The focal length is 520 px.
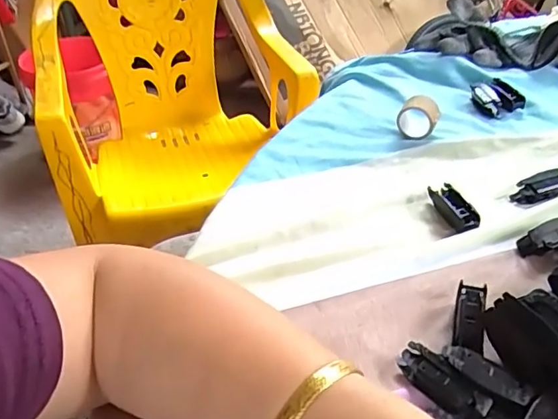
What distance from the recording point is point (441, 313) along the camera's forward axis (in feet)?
1.026

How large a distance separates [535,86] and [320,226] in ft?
1.056

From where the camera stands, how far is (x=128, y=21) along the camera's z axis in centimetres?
133.7

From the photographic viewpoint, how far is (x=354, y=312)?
0.315 meters

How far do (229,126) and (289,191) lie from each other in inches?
40.41

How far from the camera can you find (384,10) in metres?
2.090

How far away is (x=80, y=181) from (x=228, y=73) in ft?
4.414

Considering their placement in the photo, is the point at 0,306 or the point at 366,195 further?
the point at 366,195

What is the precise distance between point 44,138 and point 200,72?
500 mm

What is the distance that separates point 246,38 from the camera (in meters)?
2.046

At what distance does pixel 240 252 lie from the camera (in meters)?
0.372

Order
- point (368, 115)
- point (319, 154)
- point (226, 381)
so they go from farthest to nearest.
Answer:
point (368, 115) → point (319, 154) → point (226, 381)

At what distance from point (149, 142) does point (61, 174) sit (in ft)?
0.939

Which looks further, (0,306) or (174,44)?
(174,44)

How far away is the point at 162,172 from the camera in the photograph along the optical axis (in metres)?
1.321

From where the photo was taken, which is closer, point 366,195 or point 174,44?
point 366,195

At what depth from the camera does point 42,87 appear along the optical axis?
107.1 centimetres

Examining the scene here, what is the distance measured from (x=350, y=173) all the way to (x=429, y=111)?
99 millimetres

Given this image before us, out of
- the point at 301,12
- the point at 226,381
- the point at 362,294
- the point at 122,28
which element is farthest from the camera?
the point at 301,12

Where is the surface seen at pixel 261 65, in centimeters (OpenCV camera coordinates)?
(-7.2, -59.2, 213.3)

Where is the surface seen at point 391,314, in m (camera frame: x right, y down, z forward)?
(0.068, 0.063, 0.313)

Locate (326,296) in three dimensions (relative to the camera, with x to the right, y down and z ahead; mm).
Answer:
(30, 55, 334)

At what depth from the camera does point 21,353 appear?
0.727 feet
